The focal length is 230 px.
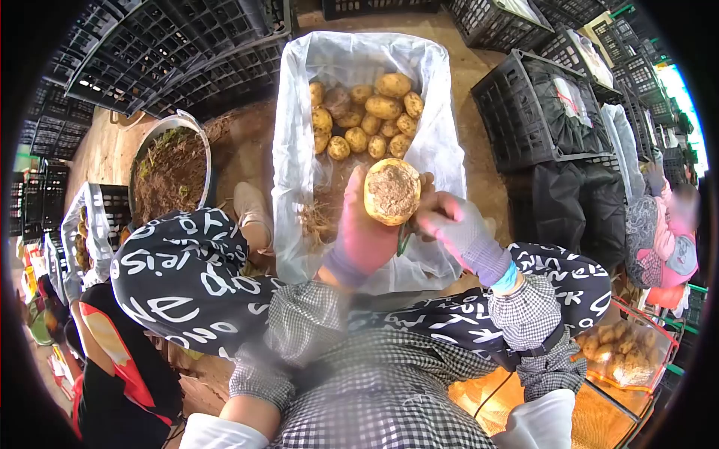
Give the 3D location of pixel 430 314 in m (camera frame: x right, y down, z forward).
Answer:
(0.115, 0.148, 0.368)

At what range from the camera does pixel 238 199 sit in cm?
59.8

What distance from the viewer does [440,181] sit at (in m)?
0.424

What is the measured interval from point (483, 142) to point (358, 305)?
0.657m

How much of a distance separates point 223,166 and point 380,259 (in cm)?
66.2

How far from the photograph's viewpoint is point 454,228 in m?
0.259

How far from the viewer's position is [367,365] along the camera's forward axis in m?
0.284

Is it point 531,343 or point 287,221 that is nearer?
point 531,343

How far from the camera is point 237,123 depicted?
0.647m

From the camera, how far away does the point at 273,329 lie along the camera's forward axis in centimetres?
26.8

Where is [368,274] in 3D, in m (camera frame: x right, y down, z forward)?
(0.005, 0.057, 0.289)

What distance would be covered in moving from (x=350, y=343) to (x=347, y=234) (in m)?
0.182

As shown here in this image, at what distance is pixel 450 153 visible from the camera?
0.395m

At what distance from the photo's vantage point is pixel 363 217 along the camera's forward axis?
27.0cm

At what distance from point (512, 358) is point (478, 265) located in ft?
0.590

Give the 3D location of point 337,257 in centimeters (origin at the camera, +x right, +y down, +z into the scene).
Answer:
(-3.2, 3.4, 27.7)

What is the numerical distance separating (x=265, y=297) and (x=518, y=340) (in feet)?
1.190

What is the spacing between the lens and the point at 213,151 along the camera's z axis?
2.124 feet

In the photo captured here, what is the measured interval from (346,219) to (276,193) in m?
0.177
